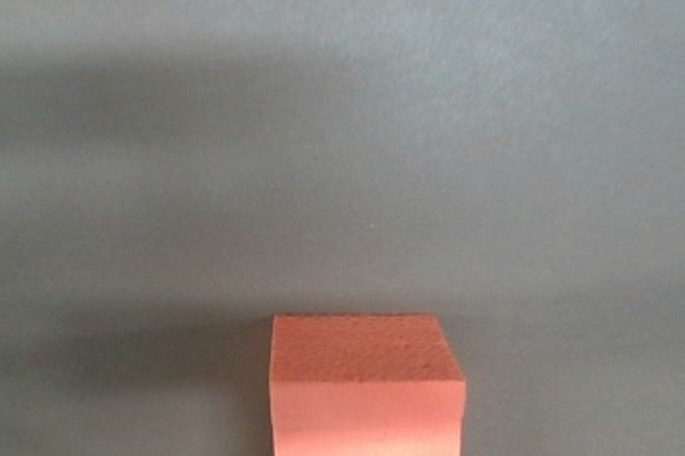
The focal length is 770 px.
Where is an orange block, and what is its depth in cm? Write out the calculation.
Position in the image: (365, 385)
Endpoints: (273, 441), (458, 441)
Size in pixels = 458 - 273 = 185 px
Physical size ≈ 5.6 cm
Depth = focal length × physical size / size in pixels = 770 × 5.6 / 185 = 23.3 cm
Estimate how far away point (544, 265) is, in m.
0.286
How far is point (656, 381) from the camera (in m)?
0.297
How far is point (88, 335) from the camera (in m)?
0.284
